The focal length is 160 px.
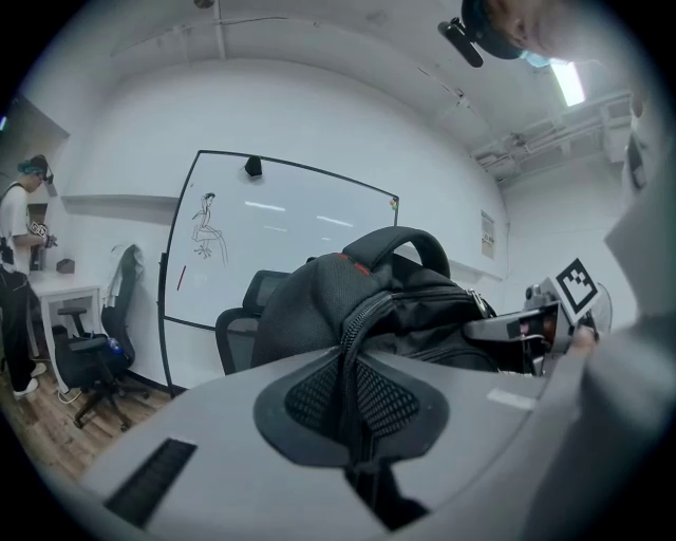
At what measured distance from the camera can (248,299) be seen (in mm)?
490

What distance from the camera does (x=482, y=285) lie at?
1.596 meters

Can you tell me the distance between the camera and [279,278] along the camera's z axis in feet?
2.043

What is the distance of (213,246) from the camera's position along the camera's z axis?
0.636m

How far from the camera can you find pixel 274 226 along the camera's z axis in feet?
2.362

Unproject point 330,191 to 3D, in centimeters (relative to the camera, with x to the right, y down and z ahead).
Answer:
(-5.1, -41.4, 79.9)

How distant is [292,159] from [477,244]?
1.958 m

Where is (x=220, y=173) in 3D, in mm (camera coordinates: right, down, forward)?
(-609, -488, 629)

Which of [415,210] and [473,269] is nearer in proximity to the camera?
[415,210]

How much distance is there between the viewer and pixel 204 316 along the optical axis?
0.618 meters

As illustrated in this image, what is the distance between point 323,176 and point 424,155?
41.42 inches

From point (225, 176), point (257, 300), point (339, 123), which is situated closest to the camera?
point (257, 300)

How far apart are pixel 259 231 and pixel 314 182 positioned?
382 mm

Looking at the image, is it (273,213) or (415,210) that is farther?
(415,210)

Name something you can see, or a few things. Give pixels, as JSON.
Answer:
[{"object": "person", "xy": [21, 276]}]

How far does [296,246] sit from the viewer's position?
0.752 meters

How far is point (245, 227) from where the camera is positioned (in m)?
0.680

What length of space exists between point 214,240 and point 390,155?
4.130 ft
